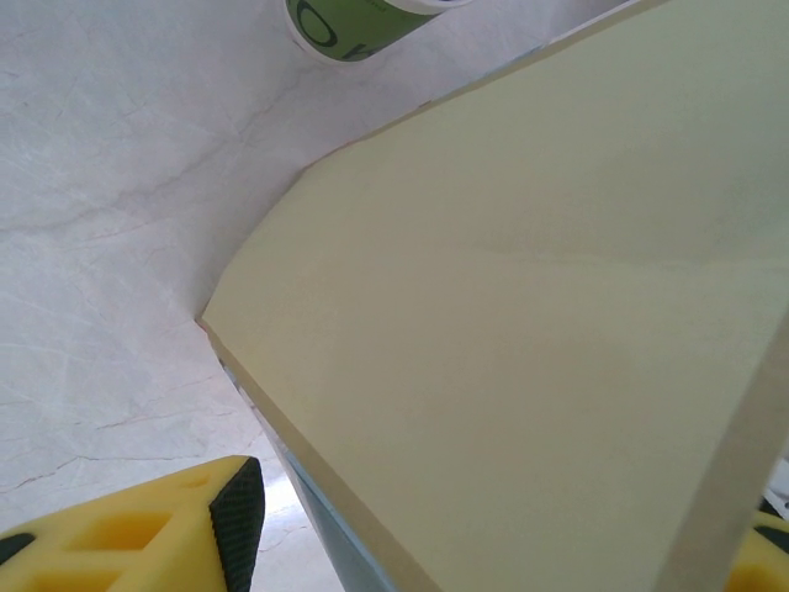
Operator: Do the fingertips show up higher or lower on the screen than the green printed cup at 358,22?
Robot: lower
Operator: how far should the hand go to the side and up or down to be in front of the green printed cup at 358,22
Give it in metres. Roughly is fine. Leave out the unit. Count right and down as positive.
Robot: (-0.01, -0.09)
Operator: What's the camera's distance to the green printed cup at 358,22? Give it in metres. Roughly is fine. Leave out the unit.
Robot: 0.23
